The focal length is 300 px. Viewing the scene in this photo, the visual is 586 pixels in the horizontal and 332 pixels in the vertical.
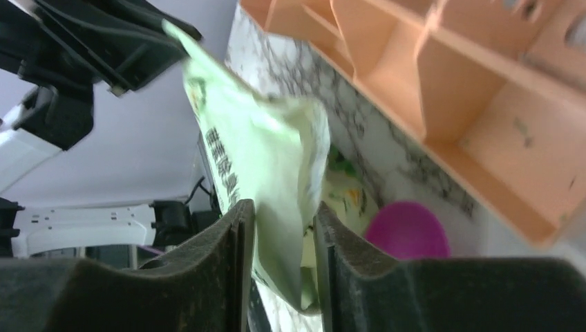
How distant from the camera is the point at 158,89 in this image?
2.259 feet

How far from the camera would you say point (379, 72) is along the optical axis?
232mm

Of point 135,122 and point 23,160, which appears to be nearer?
point 23,160

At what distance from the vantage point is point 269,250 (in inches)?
5.57

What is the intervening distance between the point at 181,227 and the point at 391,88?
0.479 metres

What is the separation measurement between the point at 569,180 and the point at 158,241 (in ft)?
1.883

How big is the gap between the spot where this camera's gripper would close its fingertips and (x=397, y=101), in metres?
0.121

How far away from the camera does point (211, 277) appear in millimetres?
77

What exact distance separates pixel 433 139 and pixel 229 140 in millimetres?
128

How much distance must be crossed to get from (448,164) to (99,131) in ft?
2.535

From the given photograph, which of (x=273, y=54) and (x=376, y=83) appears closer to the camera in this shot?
(x=376, y=83)

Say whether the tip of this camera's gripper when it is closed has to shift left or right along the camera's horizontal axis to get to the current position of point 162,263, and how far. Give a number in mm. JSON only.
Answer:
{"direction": "left", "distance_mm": 27}

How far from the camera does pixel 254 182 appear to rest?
0.157m

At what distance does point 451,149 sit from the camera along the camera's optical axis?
0.633ft

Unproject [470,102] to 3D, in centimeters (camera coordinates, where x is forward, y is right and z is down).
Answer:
(17.6, 10.4, -3.8)

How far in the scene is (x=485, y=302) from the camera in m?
0.031

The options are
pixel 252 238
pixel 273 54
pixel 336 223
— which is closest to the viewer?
pixel 336 223

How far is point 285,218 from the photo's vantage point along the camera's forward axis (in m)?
0.134

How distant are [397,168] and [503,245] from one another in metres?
0.095

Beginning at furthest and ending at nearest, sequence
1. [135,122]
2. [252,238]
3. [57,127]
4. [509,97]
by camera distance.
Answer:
[135,122], [57,127], [509,97], [252,238]

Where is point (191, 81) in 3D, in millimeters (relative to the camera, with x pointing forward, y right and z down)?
(235, -81, -68)

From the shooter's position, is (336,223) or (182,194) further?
(182,194)

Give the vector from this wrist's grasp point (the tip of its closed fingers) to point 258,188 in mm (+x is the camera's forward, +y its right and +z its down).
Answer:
(4, -13, -8)

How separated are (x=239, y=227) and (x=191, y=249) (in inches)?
1.04

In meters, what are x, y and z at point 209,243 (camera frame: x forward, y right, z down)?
(0.090, -0.026, 0.023)

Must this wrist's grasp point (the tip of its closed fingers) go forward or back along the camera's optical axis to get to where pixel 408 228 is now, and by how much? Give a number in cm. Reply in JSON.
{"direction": "forward", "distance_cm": 4.0}

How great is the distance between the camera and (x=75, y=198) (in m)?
0.814
